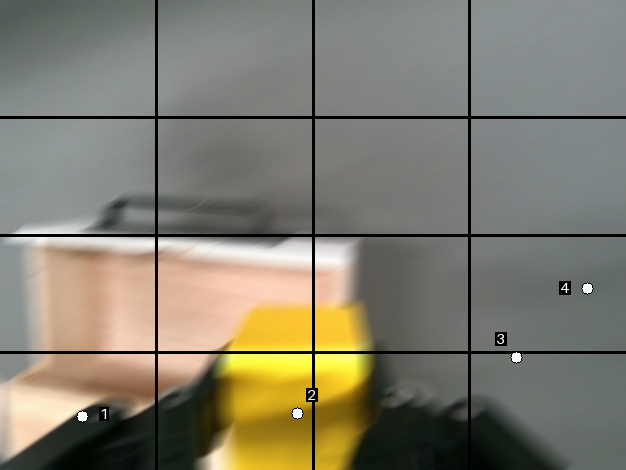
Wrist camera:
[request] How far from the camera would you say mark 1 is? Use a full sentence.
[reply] Mark 1 has a depth from the camera of 10.5 centimeters.
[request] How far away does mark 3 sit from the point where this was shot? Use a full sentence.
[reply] From the lens, mark 3 is about 47.8 centimeters away.
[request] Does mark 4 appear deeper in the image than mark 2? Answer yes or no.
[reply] yes
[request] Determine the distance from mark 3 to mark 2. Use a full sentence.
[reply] As the crow flies, mark 3 to mark 2 is 44.8 centimeters.
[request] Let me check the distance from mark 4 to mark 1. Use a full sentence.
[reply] Mark 1 lies at a distance from mark 4 of about 52.3 centimeters.
